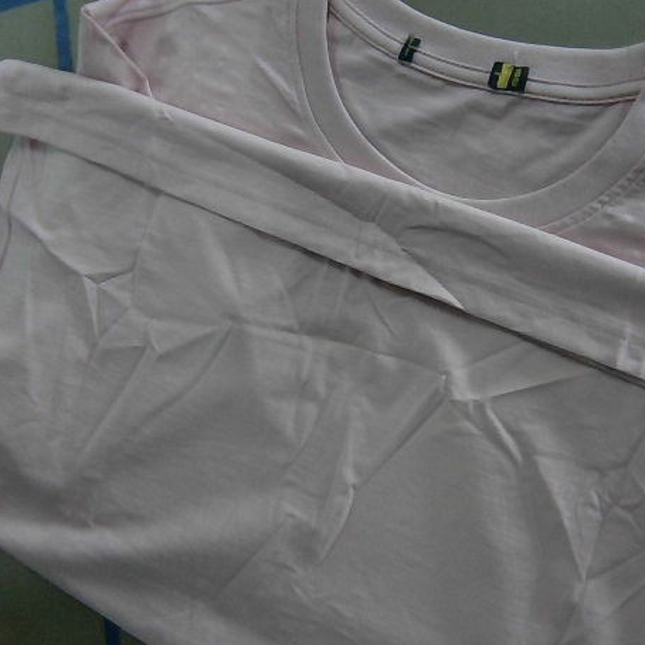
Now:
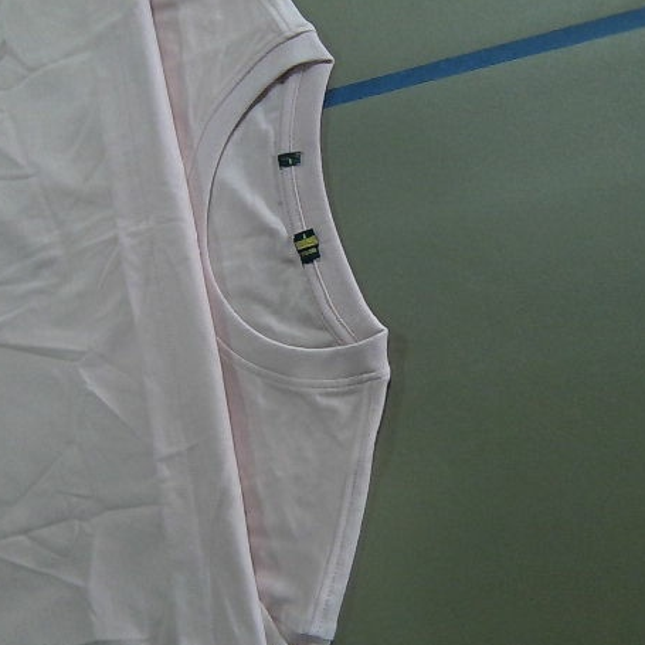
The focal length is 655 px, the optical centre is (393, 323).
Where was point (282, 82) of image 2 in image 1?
out of view
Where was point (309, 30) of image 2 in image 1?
out of view
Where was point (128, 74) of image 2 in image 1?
out of view
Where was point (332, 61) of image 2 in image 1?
out of view
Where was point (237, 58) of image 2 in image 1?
out of view
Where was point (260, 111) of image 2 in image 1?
out of view
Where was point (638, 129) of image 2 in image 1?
out of view
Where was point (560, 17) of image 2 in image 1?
out of view
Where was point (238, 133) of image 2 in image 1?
out of view
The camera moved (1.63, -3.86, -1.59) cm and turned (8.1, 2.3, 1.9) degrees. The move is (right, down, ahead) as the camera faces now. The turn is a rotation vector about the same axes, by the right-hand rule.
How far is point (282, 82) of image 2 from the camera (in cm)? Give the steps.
Same point in image 1: out of view, so can't triangulate
Estimated depth ≈ 36.1 cm
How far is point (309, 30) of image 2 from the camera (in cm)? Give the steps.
Same point in image 1: out of view, so can't triangulate
Estimated depth ≈ 35.8 cm
